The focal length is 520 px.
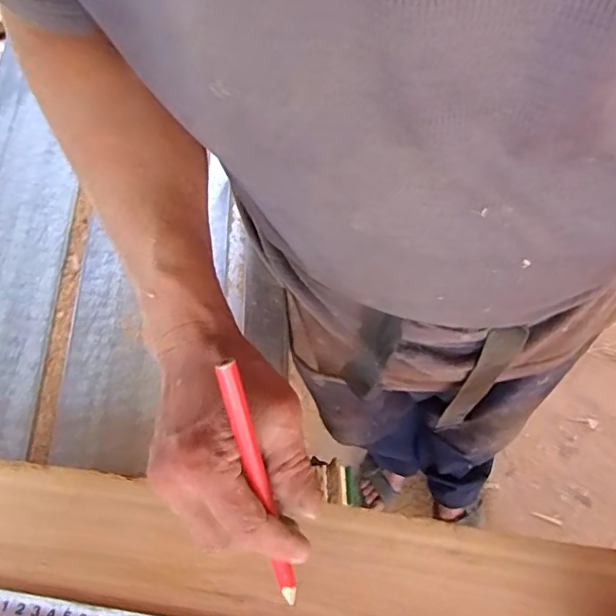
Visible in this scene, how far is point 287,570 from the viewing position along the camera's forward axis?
30.6 cm

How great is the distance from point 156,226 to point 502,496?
1.124 meters

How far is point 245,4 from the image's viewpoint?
18.0 cm

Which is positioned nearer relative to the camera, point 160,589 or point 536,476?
point 160,589

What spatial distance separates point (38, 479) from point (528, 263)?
13.60 inches

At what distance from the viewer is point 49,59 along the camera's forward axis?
1.038 feet

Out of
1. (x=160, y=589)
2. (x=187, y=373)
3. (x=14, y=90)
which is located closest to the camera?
(x=187, y=373)

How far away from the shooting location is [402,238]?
258 mm

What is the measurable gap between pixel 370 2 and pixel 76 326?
366mm

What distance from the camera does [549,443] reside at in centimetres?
124.3

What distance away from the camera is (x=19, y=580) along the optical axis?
1.111ft

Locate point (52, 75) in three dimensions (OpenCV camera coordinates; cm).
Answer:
(-14.9, -13.6, 32.0)

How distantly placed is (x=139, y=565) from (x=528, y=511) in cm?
107.0

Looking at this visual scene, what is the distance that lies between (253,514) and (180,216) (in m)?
0.178

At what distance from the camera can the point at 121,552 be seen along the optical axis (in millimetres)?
340

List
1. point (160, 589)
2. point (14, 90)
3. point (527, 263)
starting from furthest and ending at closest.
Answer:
point (14, 90) → point (160, 589) → point (527, 263)

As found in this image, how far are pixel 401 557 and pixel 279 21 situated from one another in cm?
30.6

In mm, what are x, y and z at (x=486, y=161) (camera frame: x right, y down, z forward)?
(72, -59, 212)

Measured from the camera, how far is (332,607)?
1.045 feet

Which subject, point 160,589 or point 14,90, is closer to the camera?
point 160,589

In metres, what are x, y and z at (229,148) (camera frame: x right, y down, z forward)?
(-0.036, -0.074, 0.249)

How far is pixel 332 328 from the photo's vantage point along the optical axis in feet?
1.448

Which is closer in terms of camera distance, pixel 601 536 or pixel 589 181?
pixel 589 181
